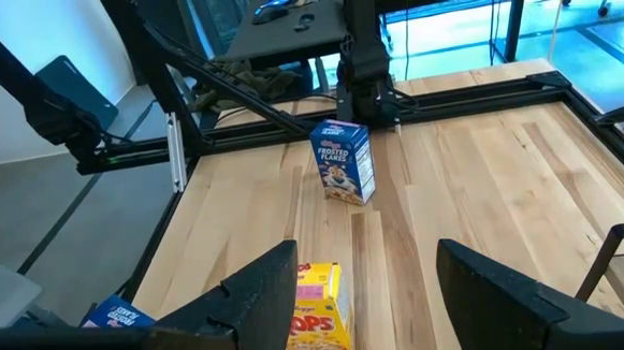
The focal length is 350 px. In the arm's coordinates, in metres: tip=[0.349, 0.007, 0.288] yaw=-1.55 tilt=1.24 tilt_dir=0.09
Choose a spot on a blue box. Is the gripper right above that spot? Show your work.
Blue box: pixel (115, 315)
Going straight down, the gripper lands: below the picture
Gap right in the picture ≈ -0.254 m
Gap up in the picture ≈ 0.102 m
Picture right, in the arm's axes = (cos(yaw), sin(yaw)) = (cos(-1.55), sin(-1.55)) = (0.021, -1.000)
Picture up, in the arm's axes = (-sin(yaw), cos(yaw)) = (1.000, 0.021)
Move = gap right × picture right + gap up × picture up = -0.254 × (0.021, -1.000) + 0.102 × (1.000, 0.021) = (0.097, 0.256) m
Goal = tip + move = (0.349, 0.007) + (0.097, 0.256) = (0.446, 0.263) m
Distance to move = √(0.097² + 0.256²) = 0.274 m
Lined up (within 0.02 m)? 0.274 ≥ 0.02, so no
